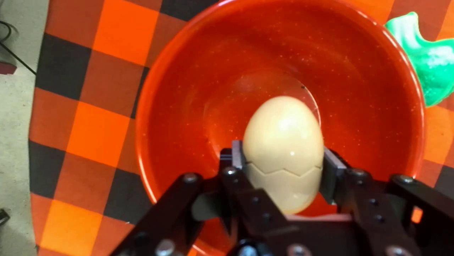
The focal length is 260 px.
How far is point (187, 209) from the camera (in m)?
0.100
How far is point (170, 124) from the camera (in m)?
0.165
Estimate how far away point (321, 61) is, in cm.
17.4
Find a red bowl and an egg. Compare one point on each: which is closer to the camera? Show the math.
Red bowl: pixel (372, 99), depth ≈ 16.3 cm
Egg: pixel (284, 134), depth ≈ 13.0 cm
Compare the depths: 13.0 < 16.3
Closer to the camera: egg
